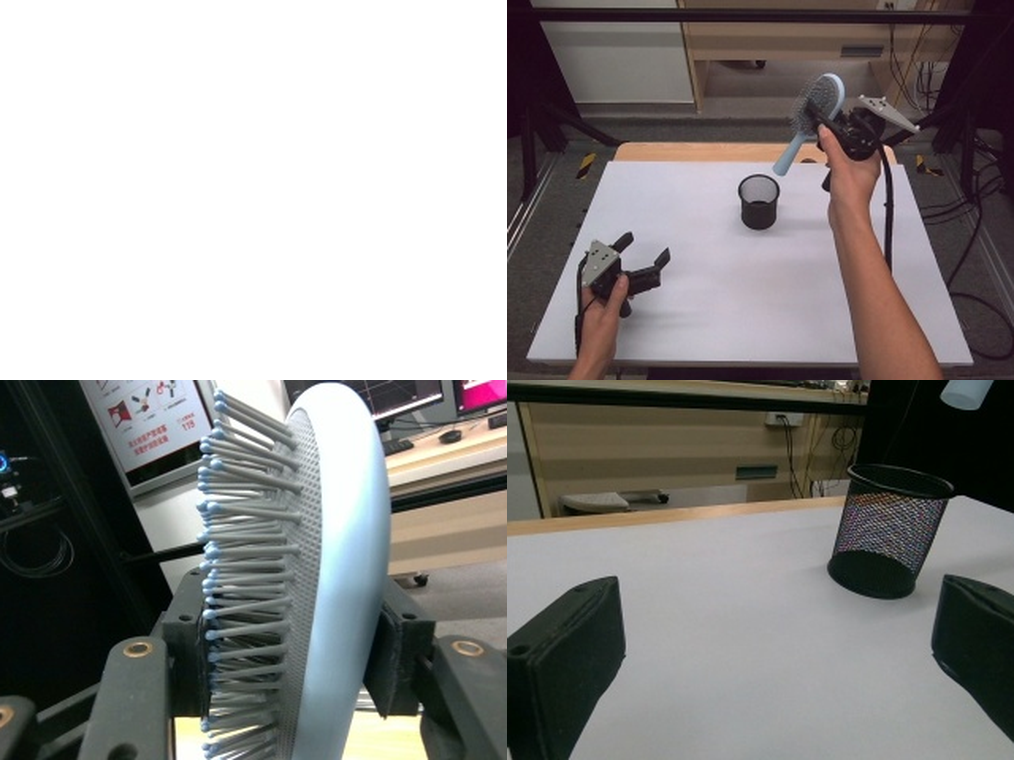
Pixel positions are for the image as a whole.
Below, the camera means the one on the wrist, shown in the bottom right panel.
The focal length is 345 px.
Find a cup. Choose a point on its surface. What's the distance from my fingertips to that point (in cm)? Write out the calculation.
Where the fingertips would meet: pixel (769, 592), depth ≈ 11.4 cm
Cup: pixel (889, 531), depth ≈ 27.5 cm
Forward = object depth − fingertip depth = 27.5 − 11.4 = 16.1 cm
Right of the fingertips ≈ 11.0 cm
Down from the fingertips ≈ -3.9 cm
Total distance = √(forward² + right² + down²) = √(16.1² + 11.0² + (-3.9)²) = 19.9 cm
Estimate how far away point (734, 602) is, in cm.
28.2
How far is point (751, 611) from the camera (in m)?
0.272
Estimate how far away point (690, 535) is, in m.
0.386
